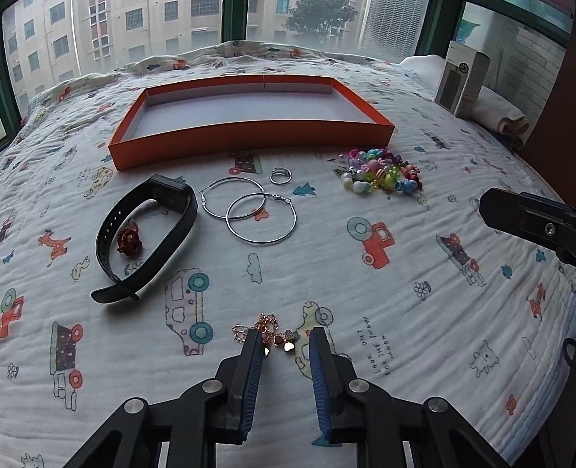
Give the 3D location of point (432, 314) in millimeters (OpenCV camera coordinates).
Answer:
(93, 49, 144)

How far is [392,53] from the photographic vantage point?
662mm

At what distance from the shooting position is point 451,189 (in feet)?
0.817

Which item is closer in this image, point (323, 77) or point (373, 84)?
point (323, 77)

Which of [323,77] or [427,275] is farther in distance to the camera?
[323,77]

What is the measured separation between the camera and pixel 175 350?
119mm

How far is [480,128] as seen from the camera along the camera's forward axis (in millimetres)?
450

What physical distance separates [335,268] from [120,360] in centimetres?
14.0

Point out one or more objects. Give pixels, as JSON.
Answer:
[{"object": "rose-gold chain bracelet", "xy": [270, 333]}]

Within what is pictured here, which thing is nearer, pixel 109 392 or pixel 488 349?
pixel 109 392

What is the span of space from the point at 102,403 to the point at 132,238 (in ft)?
0.345

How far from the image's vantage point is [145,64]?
44.0cm

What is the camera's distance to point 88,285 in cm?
13.7

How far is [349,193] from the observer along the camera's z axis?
8.53 inches

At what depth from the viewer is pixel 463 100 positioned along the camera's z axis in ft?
1.420

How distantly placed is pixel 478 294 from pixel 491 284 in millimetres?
24

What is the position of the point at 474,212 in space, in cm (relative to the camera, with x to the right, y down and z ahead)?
(19.5, -2.9, 22.7)

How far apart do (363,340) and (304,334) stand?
0.033 meters
